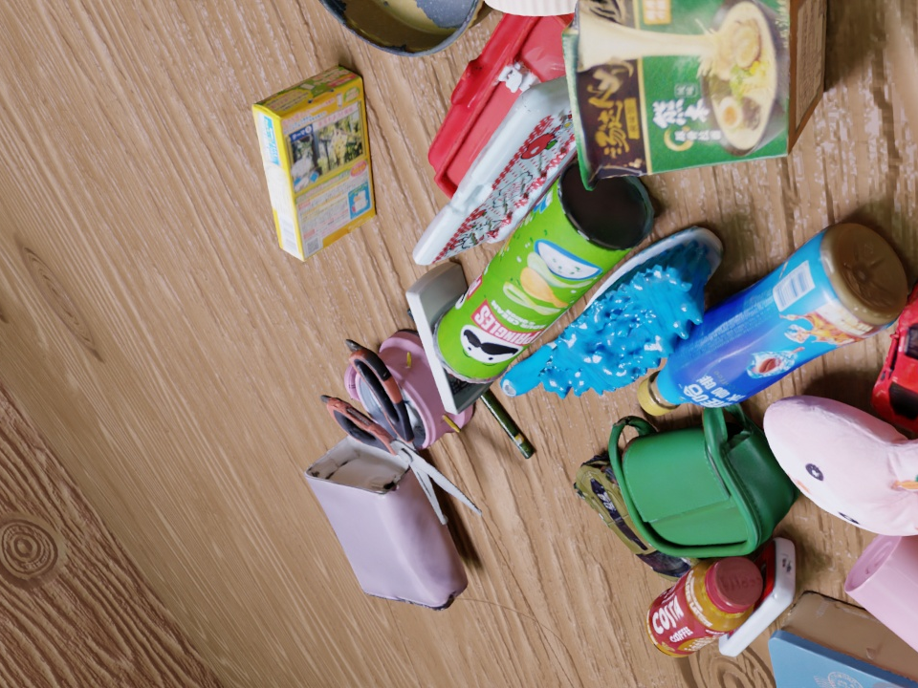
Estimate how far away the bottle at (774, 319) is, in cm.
56.1
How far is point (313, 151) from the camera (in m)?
0.698
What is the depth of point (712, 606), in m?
0.695
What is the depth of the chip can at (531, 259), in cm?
65.1
